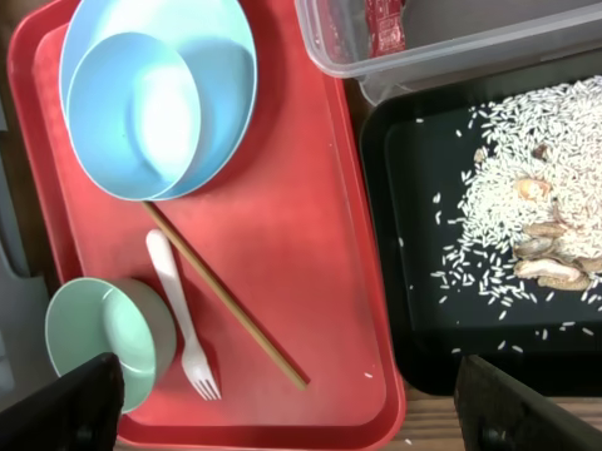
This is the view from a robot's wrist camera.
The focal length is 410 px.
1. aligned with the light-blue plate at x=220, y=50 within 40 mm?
No
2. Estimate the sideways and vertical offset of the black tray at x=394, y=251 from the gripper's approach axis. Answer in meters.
The alignment correction needed for the black tray at x=394, y=251 in the end effector's frame is 0.072 m to the right and 0.063 m down.
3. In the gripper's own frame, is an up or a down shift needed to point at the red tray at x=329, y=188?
To aim directly at the red tray at x=329, y=188, the end effector must shift, in its own frame, down.
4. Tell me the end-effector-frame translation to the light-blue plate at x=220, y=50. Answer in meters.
You'd move 0.053 m to the left, 0.064 m up and 0.260 m forward.
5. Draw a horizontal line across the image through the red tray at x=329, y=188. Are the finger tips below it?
Yes.
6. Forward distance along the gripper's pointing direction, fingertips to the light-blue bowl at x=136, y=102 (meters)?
The light-blue bowl at x=136, y=102 is 0.281 m ahead.
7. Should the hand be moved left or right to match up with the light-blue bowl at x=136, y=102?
Hmm, left.
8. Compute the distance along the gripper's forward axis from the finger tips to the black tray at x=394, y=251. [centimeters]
About 17.8 cm along the axis.
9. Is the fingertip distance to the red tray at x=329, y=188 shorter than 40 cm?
Yes
